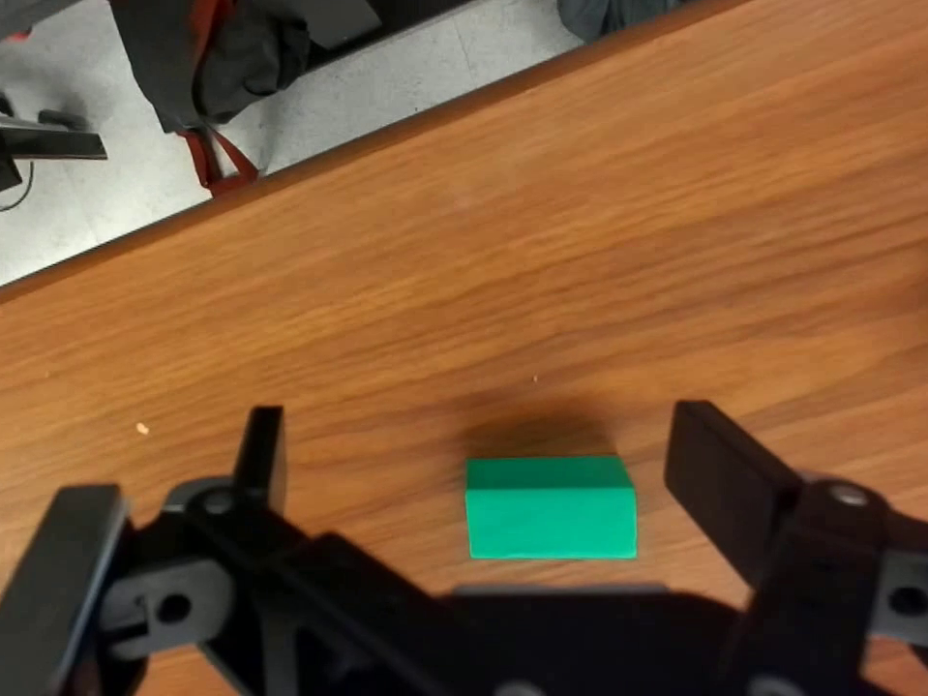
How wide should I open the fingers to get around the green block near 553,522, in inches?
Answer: about 1.5 in
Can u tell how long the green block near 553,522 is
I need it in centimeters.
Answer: about 6.1 cm
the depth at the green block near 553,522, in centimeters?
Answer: about 26.3 cm
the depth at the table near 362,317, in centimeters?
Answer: about 28.1 cm
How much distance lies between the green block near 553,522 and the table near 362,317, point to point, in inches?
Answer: about 4.2 in
